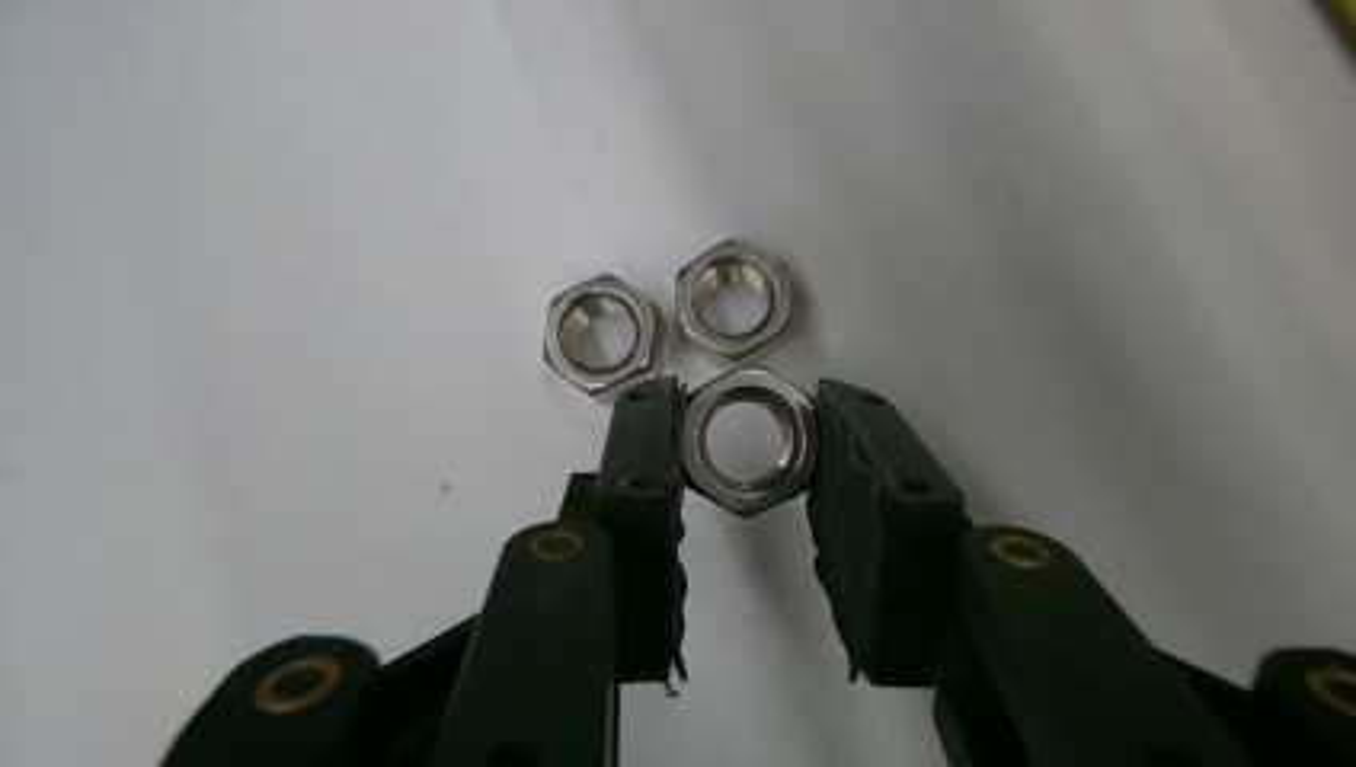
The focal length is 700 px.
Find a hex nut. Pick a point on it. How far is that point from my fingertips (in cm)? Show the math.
Where the fingertips would meet: at (731, 436), depth ≈ 11.2 cm
Hex nut: at (746, 385), depth ≈ 10.2 cm
Forward = object depth - fingertip depth = 10.2 - 11.2 = -1.0 cm
Right of the fingertips ≈ 0.1 cm
Down from the fingertips ≈ -0.8 cm
Distance = √(forward² + right² + down²) = √((-1.0)² + 0.1² + (-0.8)²) = 1.3 cm
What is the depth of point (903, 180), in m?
0.13
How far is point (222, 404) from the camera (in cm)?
14.1
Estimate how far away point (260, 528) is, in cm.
13.6
